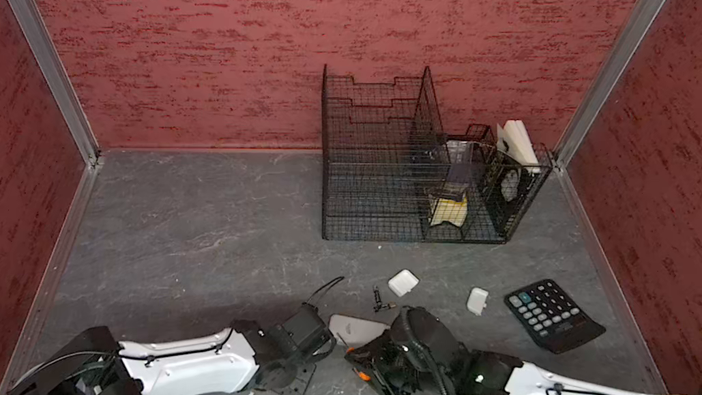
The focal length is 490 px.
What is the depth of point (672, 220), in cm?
91.1
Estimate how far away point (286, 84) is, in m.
1.117
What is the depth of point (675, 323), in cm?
90.1
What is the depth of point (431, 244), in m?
1.068
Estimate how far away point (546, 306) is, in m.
0.952
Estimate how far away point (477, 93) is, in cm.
114.0
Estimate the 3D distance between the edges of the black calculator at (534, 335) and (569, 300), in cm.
10.8
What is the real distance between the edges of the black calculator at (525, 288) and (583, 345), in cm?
13.7
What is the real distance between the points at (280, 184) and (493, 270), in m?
0.512
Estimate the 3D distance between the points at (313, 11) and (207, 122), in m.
0.390
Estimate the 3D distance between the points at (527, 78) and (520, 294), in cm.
48.3
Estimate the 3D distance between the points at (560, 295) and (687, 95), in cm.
42.4
